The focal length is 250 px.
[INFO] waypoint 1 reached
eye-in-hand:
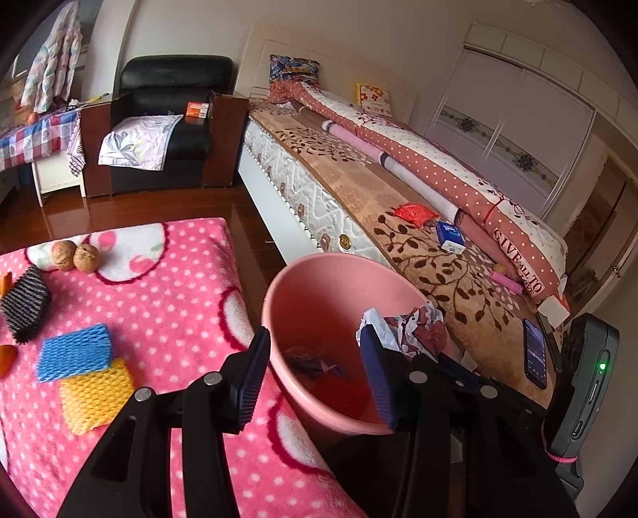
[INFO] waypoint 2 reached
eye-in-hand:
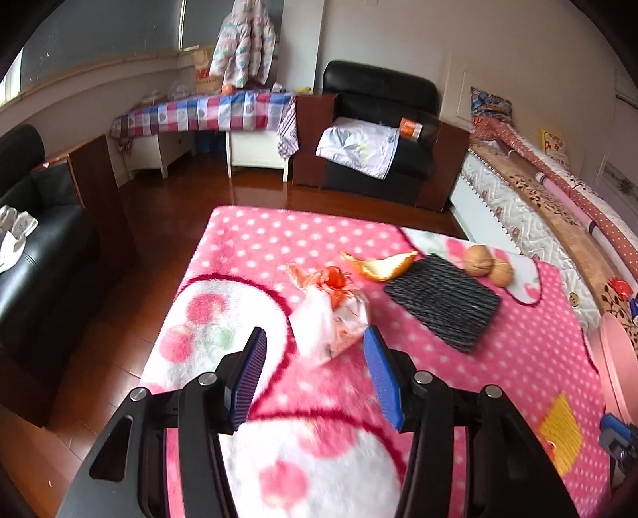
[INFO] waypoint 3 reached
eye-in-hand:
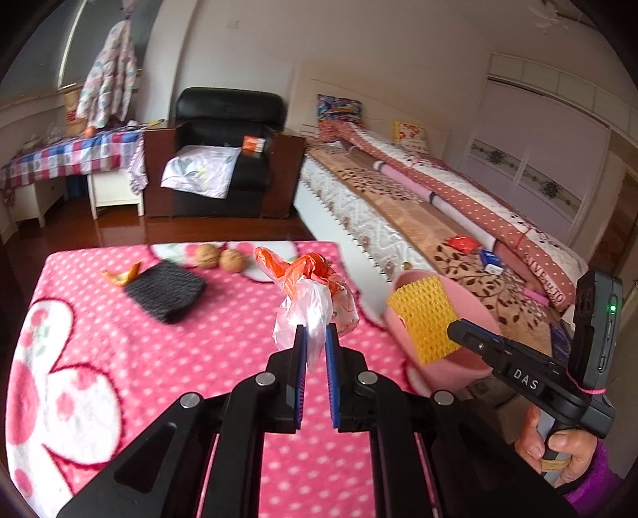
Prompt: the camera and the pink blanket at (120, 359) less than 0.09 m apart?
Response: No.

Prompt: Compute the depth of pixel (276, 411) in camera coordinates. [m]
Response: 0.066 m.

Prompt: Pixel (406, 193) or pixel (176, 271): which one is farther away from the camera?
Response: Pixel (406, 193).

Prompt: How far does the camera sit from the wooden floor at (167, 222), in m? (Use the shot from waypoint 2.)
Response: 1.069 m.

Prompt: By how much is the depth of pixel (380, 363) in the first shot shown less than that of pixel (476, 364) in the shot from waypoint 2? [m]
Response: 0.081 m.

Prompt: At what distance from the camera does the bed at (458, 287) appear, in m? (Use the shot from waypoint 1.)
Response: 0.395 m.

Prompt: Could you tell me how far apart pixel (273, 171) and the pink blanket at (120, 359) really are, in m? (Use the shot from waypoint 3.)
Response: 1.312 m.

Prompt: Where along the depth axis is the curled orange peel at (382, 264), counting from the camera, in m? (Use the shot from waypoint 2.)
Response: 0.224 m.

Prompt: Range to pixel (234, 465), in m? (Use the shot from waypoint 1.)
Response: 0.137 m.

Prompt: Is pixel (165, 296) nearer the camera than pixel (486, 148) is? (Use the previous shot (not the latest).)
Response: Yes.

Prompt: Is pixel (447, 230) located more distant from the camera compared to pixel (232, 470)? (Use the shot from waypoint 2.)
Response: Yes.

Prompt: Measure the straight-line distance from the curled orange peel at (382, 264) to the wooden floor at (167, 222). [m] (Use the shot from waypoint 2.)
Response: 1.203 m.

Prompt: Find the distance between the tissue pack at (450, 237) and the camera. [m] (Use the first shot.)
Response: 0.460 m.

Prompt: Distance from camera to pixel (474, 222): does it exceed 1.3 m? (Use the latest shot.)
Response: No.

